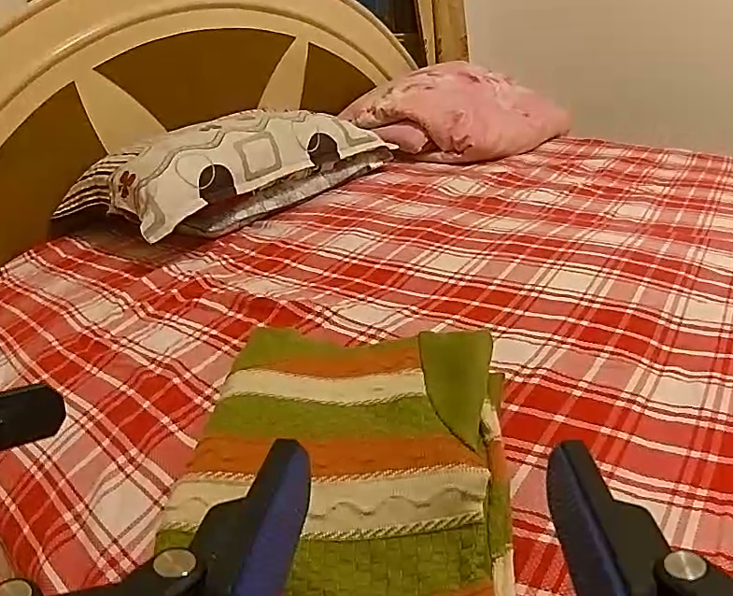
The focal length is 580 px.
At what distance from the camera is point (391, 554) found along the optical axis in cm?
27.5

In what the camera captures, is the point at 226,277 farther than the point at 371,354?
Yes

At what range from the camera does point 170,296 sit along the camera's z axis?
0.68m

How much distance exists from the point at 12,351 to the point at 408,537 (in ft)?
1.85

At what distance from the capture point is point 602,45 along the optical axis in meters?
1.83

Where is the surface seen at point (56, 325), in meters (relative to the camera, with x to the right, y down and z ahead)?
(-0.390, 0.033, 0.646)

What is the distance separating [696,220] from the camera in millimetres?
777

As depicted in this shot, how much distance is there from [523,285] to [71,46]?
2.976 ft

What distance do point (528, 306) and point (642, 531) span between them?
510 mm

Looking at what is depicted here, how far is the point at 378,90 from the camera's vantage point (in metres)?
1.43

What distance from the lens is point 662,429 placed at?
15.02 inches

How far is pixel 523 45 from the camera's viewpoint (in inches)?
77.56

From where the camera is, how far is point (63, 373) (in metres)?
0.55

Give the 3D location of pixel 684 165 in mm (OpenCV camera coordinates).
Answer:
(711, -303, 1130)

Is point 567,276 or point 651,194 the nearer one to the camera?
point 567,276

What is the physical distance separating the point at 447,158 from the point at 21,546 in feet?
3.58
